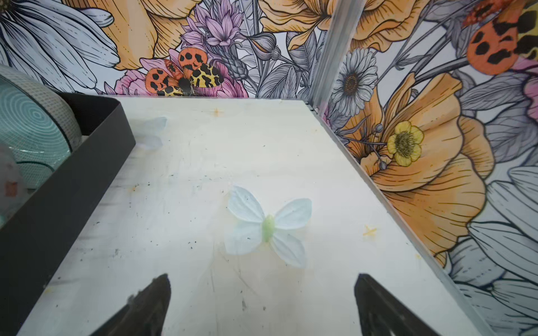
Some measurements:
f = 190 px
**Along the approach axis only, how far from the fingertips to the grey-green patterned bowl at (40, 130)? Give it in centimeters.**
Something like 10.4 centimeters.

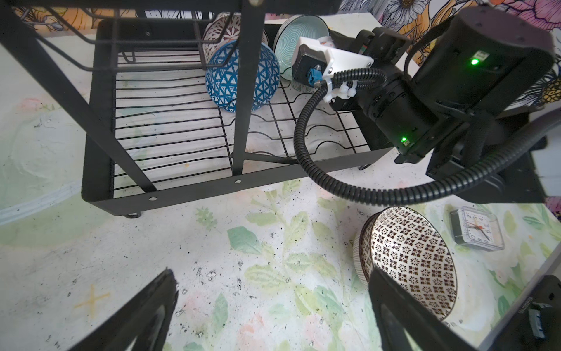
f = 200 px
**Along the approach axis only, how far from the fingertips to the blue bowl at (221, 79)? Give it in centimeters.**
Something like 27.0 centimeters.

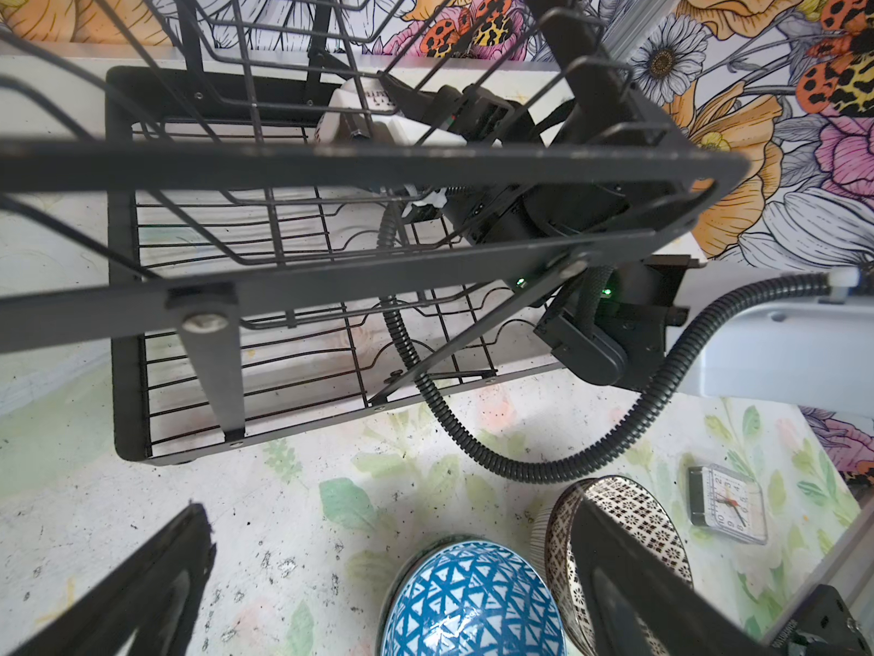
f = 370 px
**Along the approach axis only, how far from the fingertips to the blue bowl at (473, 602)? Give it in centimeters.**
Something like 7.5 centimeters.

